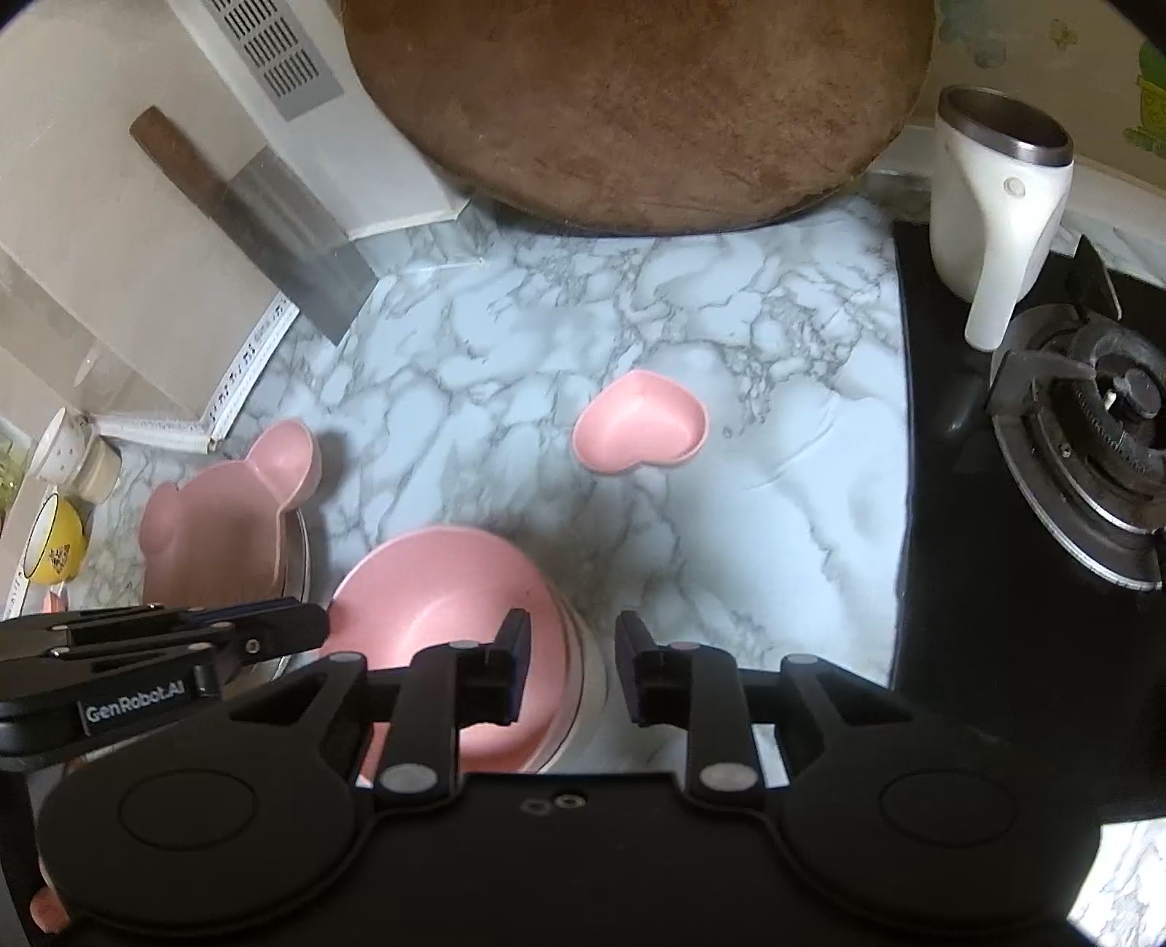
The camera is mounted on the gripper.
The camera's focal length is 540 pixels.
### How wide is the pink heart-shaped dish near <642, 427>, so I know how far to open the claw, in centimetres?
roughly 7.7 cm

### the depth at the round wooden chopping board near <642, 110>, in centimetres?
roughly 29.3 cm

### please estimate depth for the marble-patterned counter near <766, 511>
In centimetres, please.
roughly 27.7 cm

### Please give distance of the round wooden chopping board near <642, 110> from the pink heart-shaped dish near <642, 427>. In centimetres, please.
roughly 21.8 cm

